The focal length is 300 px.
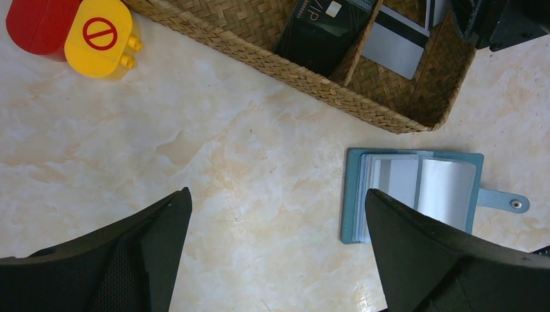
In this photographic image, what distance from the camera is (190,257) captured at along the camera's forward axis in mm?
296

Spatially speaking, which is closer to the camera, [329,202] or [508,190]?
[329,202]

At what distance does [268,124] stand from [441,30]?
0.21m

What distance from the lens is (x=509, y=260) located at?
0.06 m

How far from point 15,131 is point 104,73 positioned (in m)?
0.10

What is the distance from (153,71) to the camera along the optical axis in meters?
0.27

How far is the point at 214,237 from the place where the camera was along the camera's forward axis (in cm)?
29.9

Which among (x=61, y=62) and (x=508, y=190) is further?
(x=508, y=190)

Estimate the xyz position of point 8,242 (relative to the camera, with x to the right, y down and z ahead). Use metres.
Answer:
(-0.233, 0.075, 0.260)

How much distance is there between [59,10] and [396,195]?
0.34 m

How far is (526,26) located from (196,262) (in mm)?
322

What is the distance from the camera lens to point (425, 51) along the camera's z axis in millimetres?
317

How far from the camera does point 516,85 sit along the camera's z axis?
35.0 centimetres

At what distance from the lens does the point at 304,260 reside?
0.32 metres

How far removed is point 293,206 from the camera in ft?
1.02

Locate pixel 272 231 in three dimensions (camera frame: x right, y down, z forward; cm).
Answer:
(-0.2, 7.8, 31.1)

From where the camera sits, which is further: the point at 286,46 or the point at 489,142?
the point at 489,142
